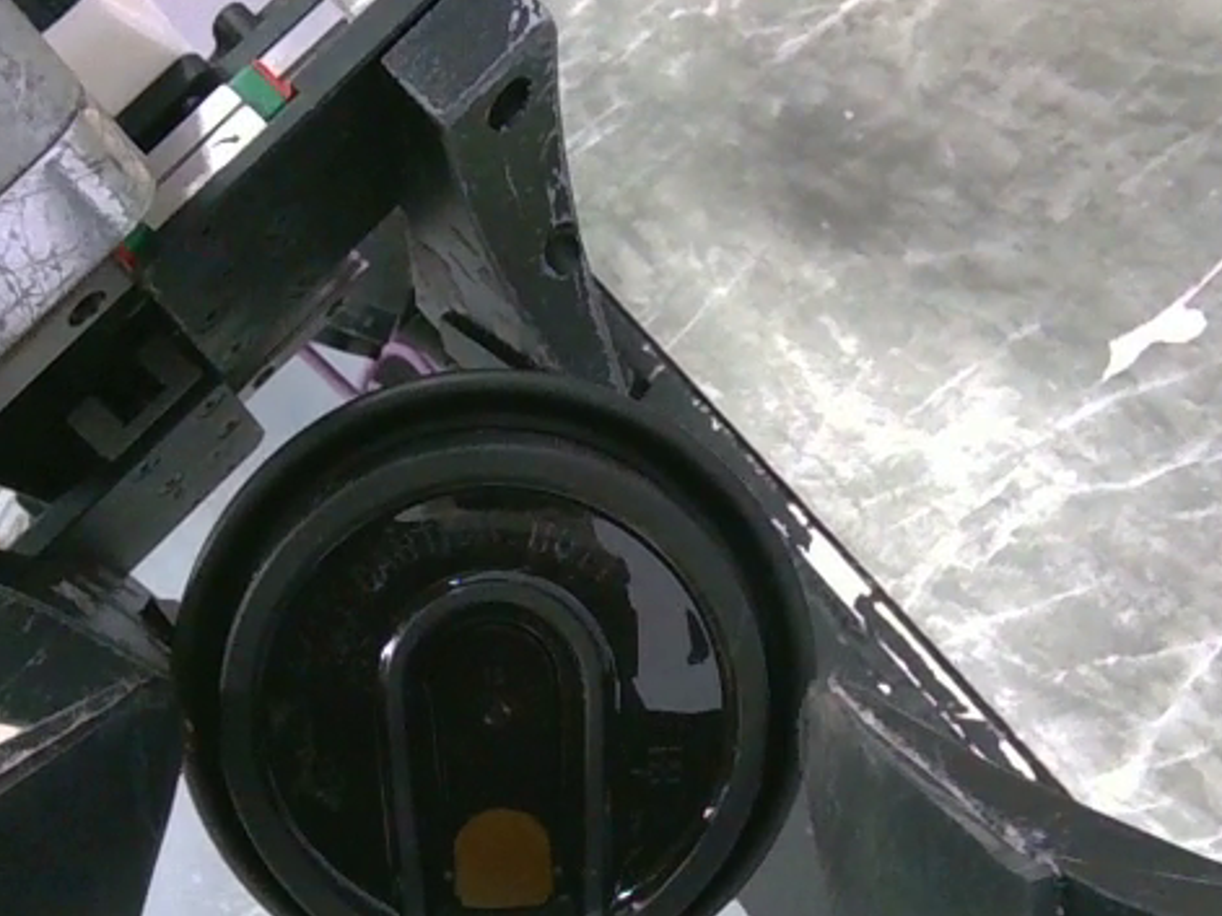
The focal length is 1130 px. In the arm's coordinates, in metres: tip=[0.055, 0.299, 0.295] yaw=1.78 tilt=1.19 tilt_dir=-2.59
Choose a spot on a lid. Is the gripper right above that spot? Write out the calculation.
Lid: at (491, 720)
Where the gripper would land: (490, 699)
Gap right in the picture: about 0.000 m
Gap up in the picture: about -0.003 m
Picture right, in the arm's axes = (cos(yaw), sin(yaw)) = (cos(1.78), sin(1.78)) = (-0.208, 0.978)
Picture up, in the arm's axes = (-sin(yaw), cos(yaw)) = (-0.978, -0.208)
Move = gap right * picture right + gap up * picture up = 0.000 * (-0.208, 0.978) + (-0.003) * (-0.978, -0.208) = (0.003, 0.001) m
Target = tip + move = (0.055, 0.299) + (0.003, 0.001) = (0.058, 0.300) m
Distance to move = sqrt(0.003^2 + 0.001^2) = 0.003 m
Lined up (within 0.02 m)? 0.003 < 0.02, so yes
